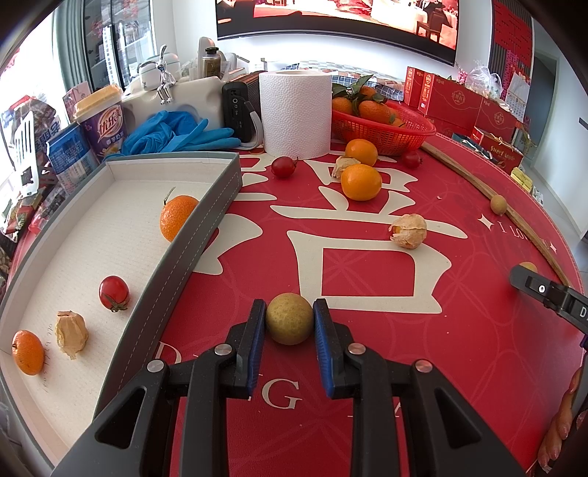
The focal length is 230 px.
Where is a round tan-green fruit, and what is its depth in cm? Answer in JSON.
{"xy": [289, 313], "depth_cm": 10.6}
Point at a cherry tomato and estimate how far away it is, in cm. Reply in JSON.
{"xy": [113, 292], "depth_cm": 11.2}
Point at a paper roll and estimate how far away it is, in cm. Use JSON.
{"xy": [294, 98], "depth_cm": 18.6}
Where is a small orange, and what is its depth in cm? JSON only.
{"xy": [360, 179], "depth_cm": 17.4}
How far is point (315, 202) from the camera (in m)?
0.193
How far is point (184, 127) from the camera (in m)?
0.240
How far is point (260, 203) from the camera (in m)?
0.194
